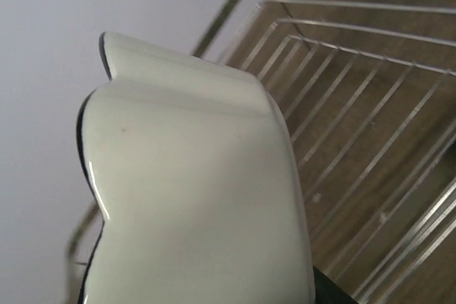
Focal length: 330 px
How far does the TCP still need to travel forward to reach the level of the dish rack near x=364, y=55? 279 mm
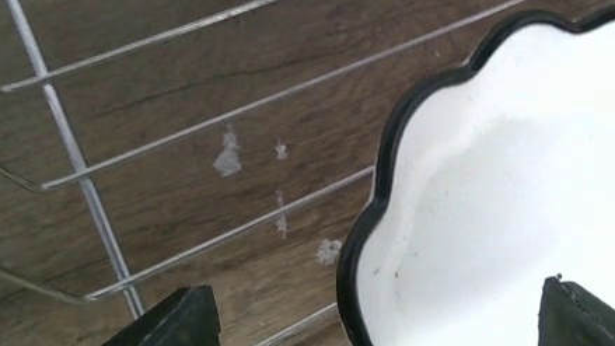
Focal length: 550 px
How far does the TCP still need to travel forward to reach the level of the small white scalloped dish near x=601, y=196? 64 mm
